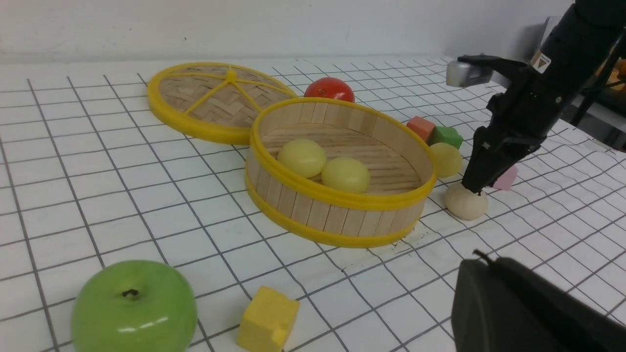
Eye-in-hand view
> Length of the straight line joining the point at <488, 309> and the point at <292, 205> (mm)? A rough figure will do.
359
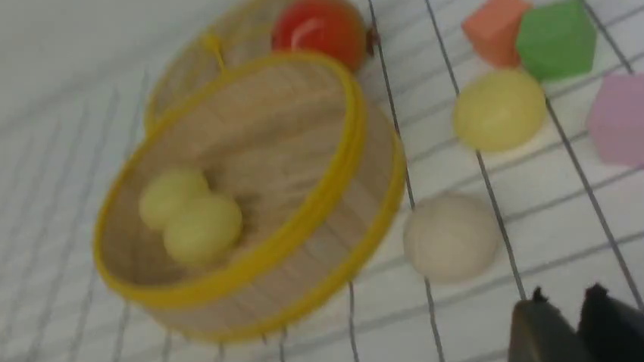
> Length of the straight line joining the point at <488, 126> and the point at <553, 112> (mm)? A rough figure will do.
45
